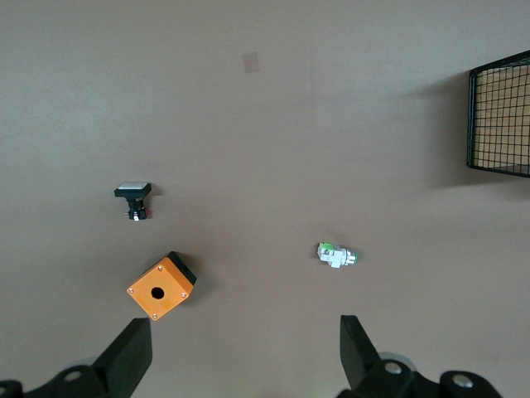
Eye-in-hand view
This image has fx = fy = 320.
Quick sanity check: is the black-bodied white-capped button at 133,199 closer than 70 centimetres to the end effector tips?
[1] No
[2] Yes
2
